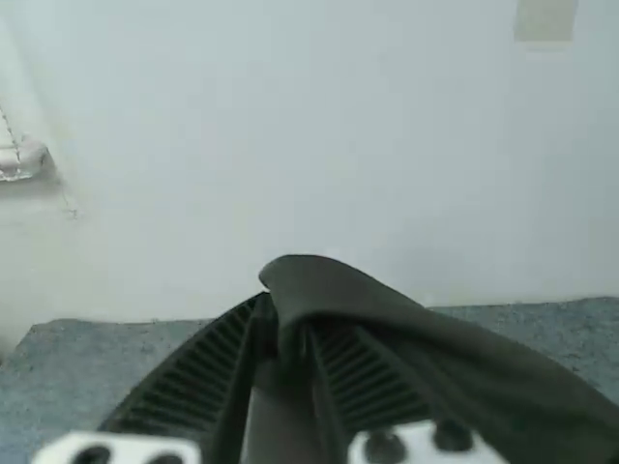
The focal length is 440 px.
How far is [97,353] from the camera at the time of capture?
50.9 centimetres

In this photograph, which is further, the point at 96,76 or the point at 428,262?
the point at 428,262

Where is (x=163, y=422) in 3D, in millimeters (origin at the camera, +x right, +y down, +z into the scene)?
(-25, 36, 81)

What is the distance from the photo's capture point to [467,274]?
56.5 centimetres

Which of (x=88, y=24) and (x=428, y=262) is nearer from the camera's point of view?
(x=88, y=24)

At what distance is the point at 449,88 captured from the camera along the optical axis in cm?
42.1

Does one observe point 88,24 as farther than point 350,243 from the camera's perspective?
No

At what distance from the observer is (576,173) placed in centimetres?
48.2

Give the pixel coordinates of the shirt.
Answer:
(387, 329)

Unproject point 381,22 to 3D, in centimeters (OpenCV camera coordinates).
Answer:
(7.0, -18.0, 38.5)

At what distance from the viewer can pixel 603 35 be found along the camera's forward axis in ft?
1.304

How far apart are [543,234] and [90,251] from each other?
0.542 meters

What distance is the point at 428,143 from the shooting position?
0.455 metres

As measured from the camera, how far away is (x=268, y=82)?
1.351 feet

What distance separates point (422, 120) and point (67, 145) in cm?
35.6

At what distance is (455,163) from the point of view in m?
0.471

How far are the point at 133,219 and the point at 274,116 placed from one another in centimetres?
20.2

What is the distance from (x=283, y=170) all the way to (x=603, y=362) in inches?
15.58
